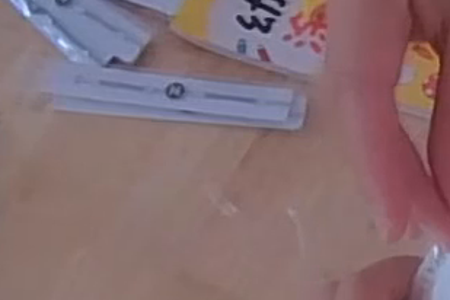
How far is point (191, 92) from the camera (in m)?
0.673
